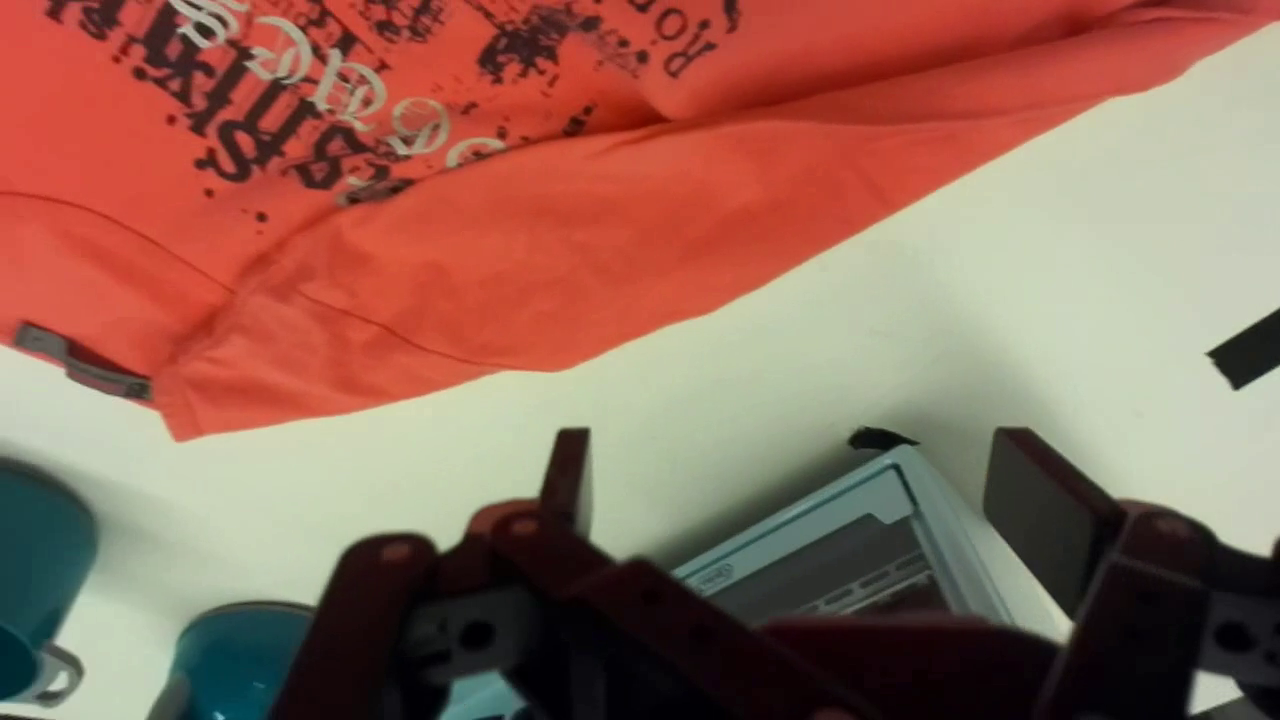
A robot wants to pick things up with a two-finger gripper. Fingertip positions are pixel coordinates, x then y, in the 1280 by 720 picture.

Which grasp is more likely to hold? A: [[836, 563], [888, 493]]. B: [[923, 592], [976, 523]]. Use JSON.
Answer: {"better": "B", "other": "misses"}

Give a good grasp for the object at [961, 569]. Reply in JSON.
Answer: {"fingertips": [[925, 590], [998, 540]]}

